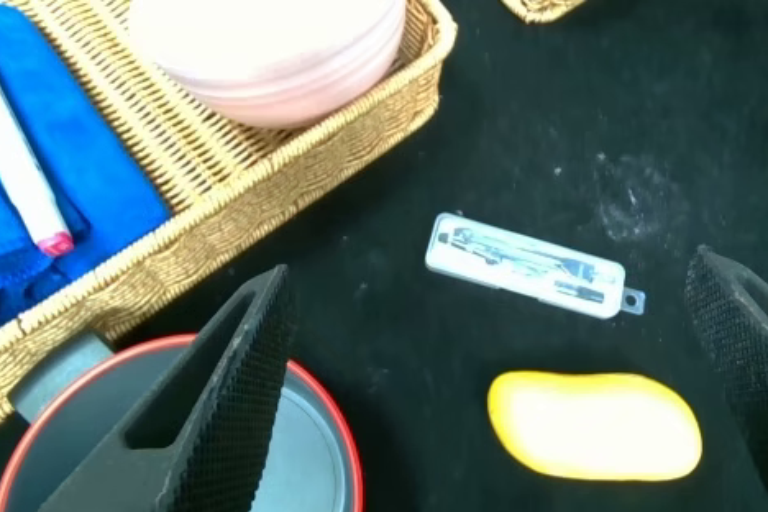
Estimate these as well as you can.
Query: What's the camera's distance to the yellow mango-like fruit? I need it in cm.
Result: approximately 27.7 centimeters
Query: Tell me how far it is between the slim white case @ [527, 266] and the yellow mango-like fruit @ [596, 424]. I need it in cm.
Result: approximately 10.5 centimeters
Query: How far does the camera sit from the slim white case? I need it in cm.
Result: approximately 33.2 centimeters
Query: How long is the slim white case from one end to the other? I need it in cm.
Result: approximately 14.5 centimeters
